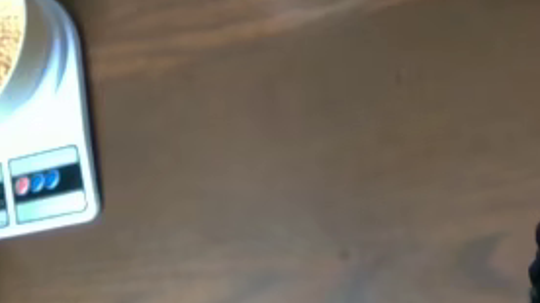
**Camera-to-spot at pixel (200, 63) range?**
about 52.2 cm

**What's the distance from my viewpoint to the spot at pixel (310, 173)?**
about 49.2 cm

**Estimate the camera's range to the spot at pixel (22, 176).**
about 52.0 cm

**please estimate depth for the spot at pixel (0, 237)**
about 52.4 cm

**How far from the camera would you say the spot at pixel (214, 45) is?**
about 52.1 cm

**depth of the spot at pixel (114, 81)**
about 53.6 cm

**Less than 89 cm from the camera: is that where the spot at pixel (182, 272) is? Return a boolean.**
true

